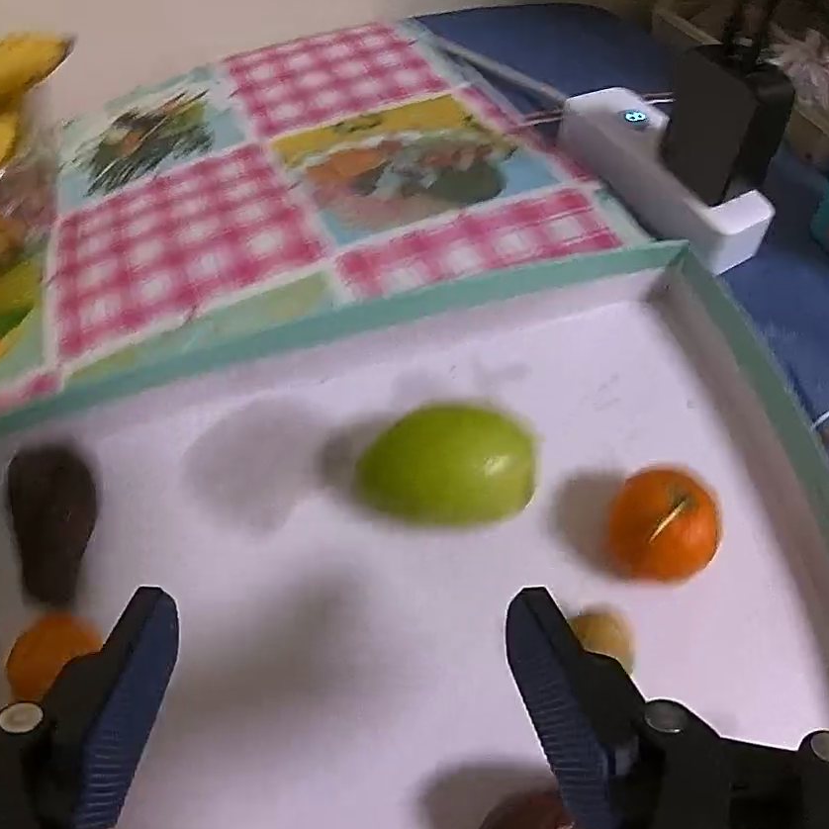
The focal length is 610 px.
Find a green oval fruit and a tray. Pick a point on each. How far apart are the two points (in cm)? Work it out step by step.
Green oval fruit: at (452, 464), depth: about 15.9 cm
Tray: at (342, 728), depth: about 16.2 cm
Offset in the image plane: about 8.2 cm
Depth offset = 16.2 - 15.9 = 0.3 cm
Straight-line distance = sqrt(offset in the image plane^2 + depth offset^2) = sqrt(8.2^2 + 0.3^2) = 8.2 cm
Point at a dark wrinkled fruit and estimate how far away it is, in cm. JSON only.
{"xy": [51, 492], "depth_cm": 17.8}
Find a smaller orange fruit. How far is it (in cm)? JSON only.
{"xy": [662, 531], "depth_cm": 14.8}
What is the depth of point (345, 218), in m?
0.252
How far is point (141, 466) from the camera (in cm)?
20.8
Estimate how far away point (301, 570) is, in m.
0.185
